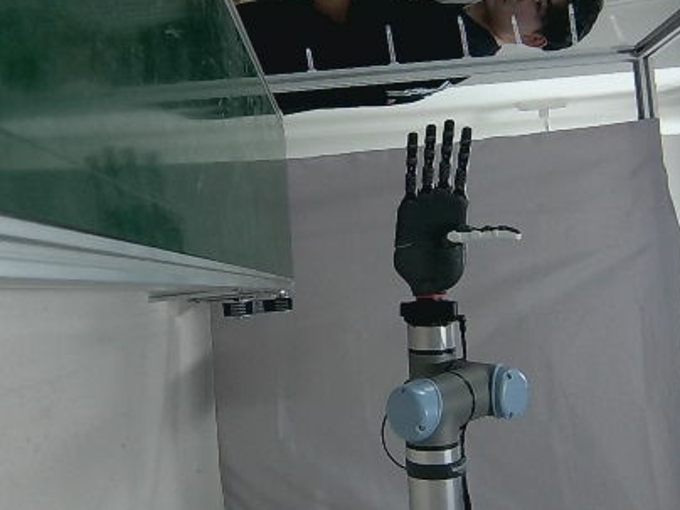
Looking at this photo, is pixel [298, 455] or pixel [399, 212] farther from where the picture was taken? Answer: Pixel [298, 455] is more distant.
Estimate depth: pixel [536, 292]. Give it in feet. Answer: Somewhere near 5.2 ft.
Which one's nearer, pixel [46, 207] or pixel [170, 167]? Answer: Pixel [46, 207] sits closer.
